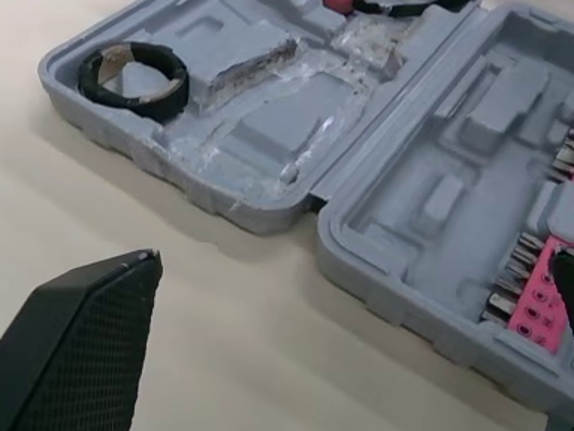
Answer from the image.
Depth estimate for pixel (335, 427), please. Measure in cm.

16.8 centimetres

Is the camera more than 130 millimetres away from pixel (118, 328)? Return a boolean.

false

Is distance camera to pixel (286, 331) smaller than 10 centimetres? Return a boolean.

false

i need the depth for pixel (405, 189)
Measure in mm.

216 millimetres

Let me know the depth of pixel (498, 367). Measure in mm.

169 millimetres

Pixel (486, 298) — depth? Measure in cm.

19.3 centimetres

